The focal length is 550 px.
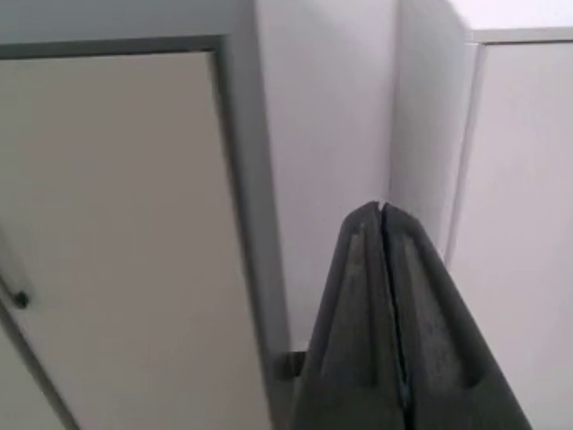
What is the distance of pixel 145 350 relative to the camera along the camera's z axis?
0.56 metres

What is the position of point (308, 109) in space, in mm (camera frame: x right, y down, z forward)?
(30, -131, 689)

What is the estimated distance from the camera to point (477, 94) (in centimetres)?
38.3

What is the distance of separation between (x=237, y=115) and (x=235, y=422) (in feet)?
1.31

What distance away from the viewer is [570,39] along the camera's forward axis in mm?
356

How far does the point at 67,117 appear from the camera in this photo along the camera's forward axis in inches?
15.85

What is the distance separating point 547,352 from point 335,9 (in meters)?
0.45

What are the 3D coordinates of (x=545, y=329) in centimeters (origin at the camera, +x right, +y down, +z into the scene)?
(27.0, 11.9, 53.5)

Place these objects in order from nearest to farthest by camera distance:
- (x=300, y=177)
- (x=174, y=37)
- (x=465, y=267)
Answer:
(x=174, y=37)
(x=465, y=267)
(x=300, y=177)

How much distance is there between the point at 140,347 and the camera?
557 mm

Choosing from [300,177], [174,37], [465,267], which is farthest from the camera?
[300,177]

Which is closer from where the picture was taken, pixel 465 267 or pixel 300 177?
pixel 465 267

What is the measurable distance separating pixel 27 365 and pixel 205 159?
0.32 metres

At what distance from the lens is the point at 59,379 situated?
589 millimetres

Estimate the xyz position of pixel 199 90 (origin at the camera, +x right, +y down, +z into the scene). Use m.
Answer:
(-0.060, -0.086, 0.390)

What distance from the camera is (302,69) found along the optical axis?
658 mm

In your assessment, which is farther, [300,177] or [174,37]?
[300,177]

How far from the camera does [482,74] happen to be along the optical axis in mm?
374

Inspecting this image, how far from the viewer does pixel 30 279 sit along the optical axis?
1.638ft

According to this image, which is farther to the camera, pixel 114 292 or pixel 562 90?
pixel 114 292

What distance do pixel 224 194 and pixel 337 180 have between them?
13.07 inches

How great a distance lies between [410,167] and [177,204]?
10.51 inches

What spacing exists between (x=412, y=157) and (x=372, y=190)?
18.8cm
